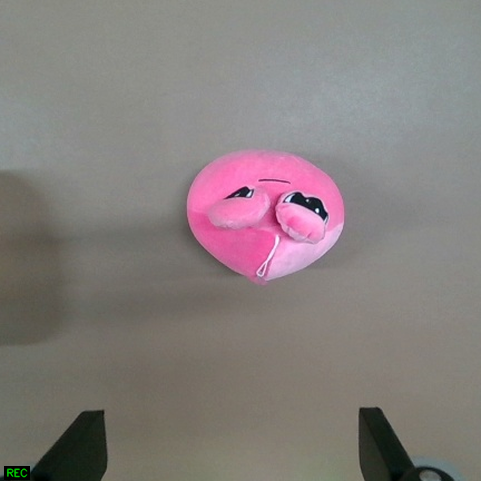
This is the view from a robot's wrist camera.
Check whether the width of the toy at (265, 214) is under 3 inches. no
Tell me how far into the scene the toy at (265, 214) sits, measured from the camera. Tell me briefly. It's 17.3 inches away.
